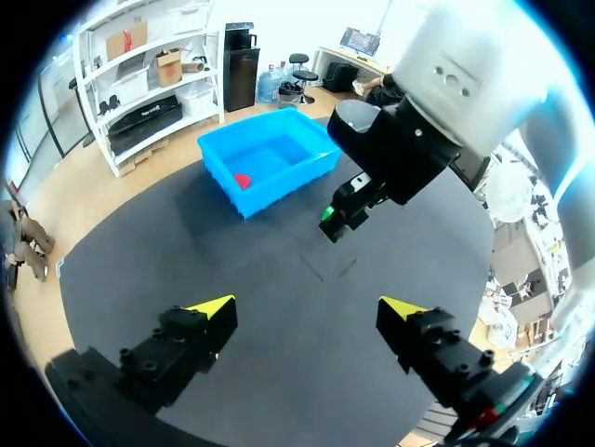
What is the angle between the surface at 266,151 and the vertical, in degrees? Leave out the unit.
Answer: 87
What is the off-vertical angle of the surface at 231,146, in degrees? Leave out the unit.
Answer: 6
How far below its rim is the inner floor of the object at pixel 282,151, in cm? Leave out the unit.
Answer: 6.8
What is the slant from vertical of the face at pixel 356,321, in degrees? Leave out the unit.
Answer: 90
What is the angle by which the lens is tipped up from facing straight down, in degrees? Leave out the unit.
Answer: 32
